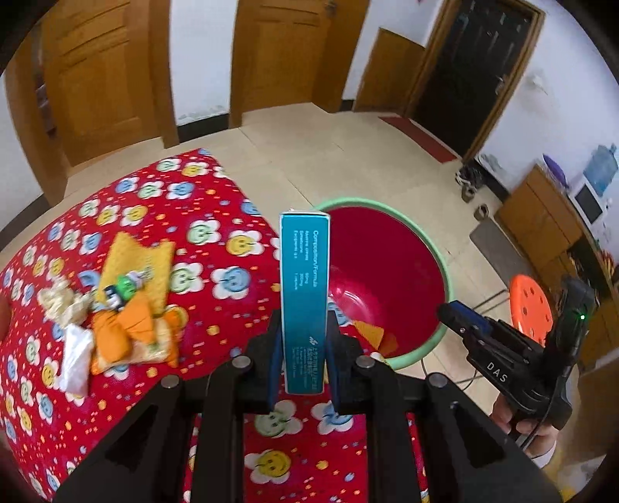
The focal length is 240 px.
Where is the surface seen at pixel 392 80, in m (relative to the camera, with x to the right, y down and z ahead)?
(0.822, -1.674, 1.695)

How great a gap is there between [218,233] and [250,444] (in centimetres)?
21.5

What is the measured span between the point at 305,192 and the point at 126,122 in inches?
49.97

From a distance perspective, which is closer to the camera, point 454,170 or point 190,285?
point 190,285

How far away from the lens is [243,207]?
280 millimetres

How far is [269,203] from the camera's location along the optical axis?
1.05 metres

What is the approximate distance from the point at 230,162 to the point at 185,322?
3.852ft

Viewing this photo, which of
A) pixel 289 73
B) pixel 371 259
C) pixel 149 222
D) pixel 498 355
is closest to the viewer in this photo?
pixel 498 355

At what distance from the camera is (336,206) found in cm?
33.8

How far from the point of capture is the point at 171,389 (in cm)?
5.7

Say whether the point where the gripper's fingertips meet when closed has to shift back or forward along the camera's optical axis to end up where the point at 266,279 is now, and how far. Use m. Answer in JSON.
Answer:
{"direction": "forward", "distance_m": 0.100}

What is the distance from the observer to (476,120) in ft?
5.04

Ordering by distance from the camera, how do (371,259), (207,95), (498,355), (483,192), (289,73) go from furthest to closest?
(483,192) > (289,73) > (207,95) > (371,259) > (498,355)

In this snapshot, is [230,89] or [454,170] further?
[454,170]

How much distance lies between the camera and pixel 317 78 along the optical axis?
63.54 inches

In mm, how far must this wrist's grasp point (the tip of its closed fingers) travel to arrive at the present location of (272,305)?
93

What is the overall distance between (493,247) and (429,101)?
1.73 meters

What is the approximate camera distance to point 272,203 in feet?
3.45

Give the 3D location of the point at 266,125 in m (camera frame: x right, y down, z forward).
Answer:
(-0.275, -0.899, 1.451)

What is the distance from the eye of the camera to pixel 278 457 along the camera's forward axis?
0.14m

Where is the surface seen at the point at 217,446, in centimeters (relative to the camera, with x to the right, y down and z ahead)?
(-2.1, 4.6, 4.1)

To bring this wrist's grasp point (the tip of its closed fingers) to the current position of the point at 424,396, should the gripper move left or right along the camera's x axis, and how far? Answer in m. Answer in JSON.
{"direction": "right", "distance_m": 0.039}

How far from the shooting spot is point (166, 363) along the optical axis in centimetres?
16.7

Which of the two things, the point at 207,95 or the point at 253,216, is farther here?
the point at 207,95

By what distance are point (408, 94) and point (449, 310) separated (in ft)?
8.65

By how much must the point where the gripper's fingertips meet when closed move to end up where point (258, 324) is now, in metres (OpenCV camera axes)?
(-0.043, 0.026, 0.074)

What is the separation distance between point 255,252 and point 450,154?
2384 mm
